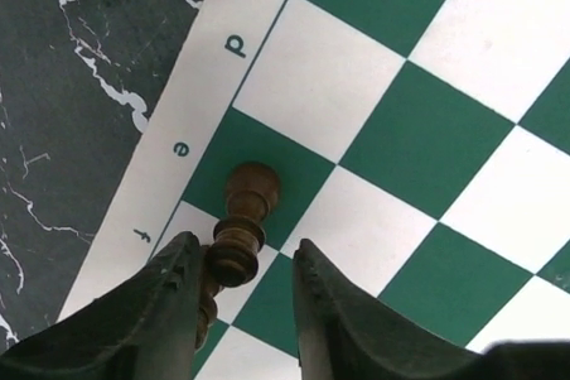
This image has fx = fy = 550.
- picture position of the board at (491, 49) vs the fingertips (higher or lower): Higher.
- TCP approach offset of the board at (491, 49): 3.9 centimetres.
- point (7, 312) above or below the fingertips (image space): Below.
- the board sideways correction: Right: 6.7 centimetres.
